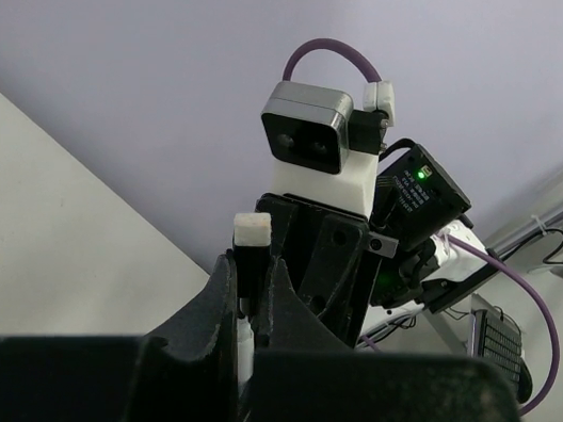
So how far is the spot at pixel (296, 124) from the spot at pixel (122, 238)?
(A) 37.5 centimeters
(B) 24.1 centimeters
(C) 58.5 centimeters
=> C
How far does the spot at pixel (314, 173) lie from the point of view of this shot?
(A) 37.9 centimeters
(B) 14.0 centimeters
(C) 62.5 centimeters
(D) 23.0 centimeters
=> D
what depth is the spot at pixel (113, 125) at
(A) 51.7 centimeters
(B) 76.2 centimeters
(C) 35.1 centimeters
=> B
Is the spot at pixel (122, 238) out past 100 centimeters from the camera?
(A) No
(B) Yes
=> A
